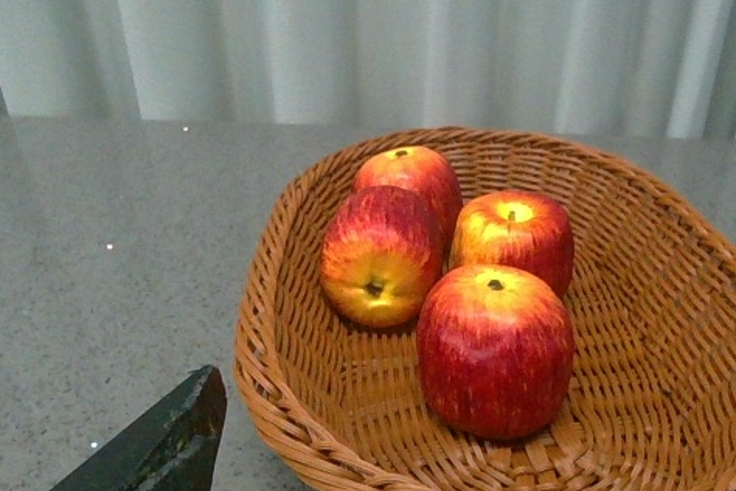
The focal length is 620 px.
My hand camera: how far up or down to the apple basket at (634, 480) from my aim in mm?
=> down 137
